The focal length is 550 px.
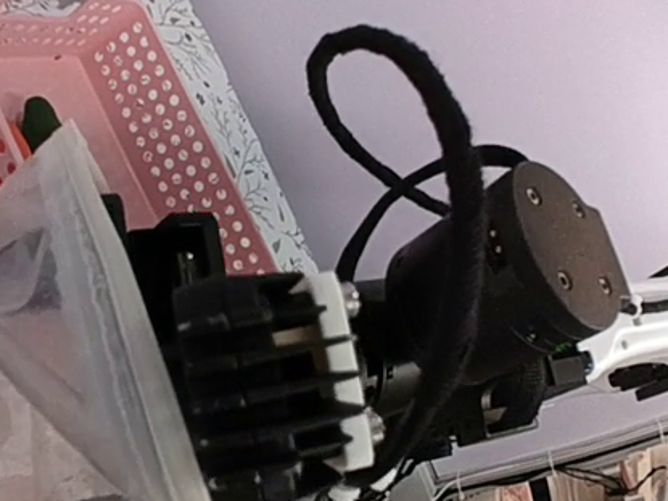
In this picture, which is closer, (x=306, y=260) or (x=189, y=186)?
(x=189, y=186)

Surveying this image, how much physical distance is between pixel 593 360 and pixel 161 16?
1.972ft

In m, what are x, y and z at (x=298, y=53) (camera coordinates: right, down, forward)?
(-0.046, -0.278, 0.744)

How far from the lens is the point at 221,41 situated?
0.769 metres

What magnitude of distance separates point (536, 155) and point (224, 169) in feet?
1.429

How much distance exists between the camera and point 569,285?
0.145m

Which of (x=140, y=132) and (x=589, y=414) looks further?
(x=589, y=414)

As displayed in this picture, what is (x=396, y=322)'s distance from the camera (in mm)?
176

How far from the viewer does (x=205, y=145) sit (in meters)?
0.438

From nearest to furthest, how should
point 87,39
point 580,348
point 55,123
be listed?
1. point 580,348
2. point 55,123
3. point 87,39

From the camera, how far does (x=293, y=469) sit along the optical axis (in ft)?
0.235

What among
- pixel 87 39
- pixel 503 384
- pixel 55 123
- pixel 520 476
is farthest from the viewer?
pixel 520 476

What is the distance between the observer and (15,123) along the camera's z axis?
13.69 inches

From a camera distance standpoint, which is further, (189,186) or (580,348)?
(189,186)

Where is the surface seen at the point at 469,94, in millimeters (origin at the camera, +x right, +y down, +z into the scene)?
(180, -205, 692)

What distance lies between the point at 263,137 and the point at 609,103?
48.4cm

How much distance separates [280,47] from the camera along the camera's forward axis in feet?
2.457

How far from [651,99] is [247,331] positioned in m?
0.723

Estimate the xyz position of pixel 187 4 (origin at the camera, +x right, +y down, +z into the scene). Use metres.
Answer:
(-0.195, -0.346, 0.694)

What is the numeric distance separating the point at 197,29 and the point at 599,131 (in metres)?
0.548

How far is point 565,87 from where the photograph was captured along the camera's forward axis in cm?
65.2

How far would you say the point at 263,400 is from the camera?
0.229 ft

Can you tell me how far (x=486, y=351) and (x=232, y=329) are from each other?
107 millimetres
